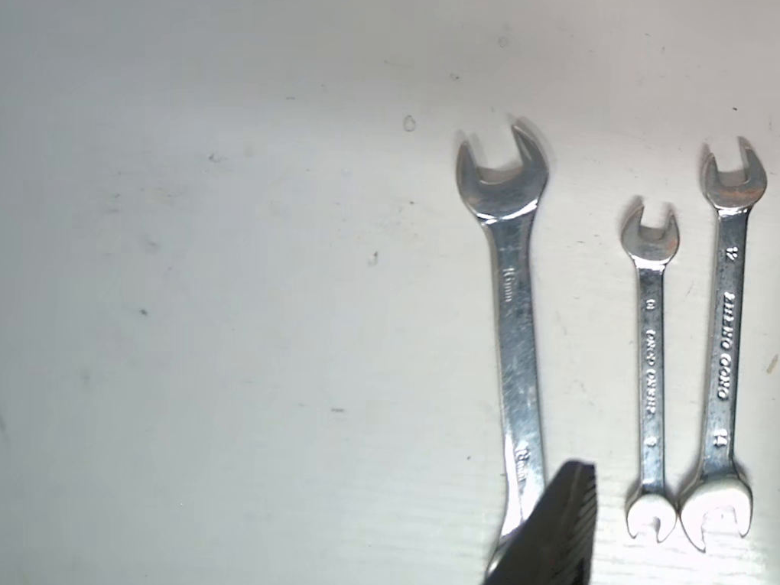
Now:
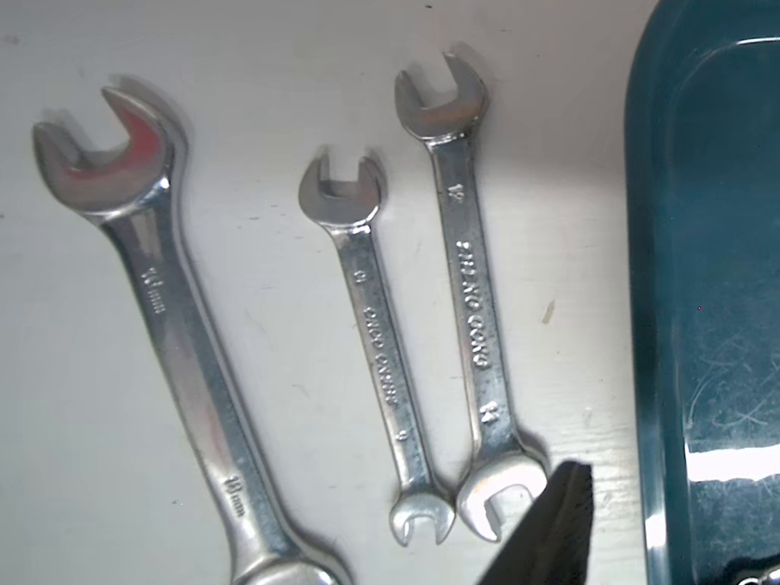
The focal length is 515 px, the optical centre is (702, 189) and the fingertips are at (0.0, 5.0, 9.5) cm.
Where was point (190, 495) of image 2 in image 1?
[482, 454]
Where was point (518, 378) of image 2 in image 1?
[740, 414]
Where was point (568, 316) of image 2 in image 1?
out of view
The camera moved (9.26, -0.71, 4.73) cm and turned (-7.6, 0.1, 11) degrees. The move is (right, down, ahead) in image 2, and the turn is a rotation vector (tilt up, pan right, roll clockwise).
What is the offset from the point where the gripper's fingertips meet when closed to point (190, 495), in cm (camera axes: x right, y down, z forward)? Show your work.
Match in image 1: (482, 454)
Lens distortion: small
Corrected for the turn = (482, 454) rotated by (7.6, -0.1, -11) degrees = (539, 407)
Parallax in x = 539 - 190 = 349 px
Pixels from centre = 539 - 702 = -163 px
Depth = (focal length * move right - pixels from centre * move ahead) / parallax = (515 * 9.26 - (-163) * 4.73) / 349 = (4768.9 - (-770.99)) / 349 = 5539.89 / 349 = 15.9 cm
Right of the camera ≈ -15.9 cm
Down from the camera ≈ 8.9 cm
From the fingertips = (right, down, depth) - fingertips = (-15.9, 8.9, 15.9) - (0.0, 5.0, 9.5) = (-15.9, 3.9, 6.4) cm
Would the fingertips close on that exact spot? no
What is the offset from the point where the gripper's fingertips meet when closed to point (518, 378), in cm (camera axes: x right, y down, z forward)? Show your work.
Match in image 1: (740, 414)
Lens distortion: small
Corrected for the turn = (740, 414) rotated by (7.6, -0.1, -11) degrees = (771, 326)
Parallax in x = 771 - 518 = 253 px
Pixels from centre = 771 - 702 = 69 px
Depth = (focal length * move right - pixels from centre * move ahead) / parallax = (515 * 9.26 - 69 * 4.73) / 253 = (4768.9 - 326.37) / 253 = 4442.53 / 253 = 17.6 cm
Right of the camera ≈ -6.2 cm
Down from the camera ≈ 6.0 cm
From the fingertips = (right, down, depth) - fingertips = (-6.2, 6.0, 17.6) - (0.0, 5.0, 9.5) = (-6.2, 1.0, 8.1) cm
Would the fingertips close on that exact spot? no
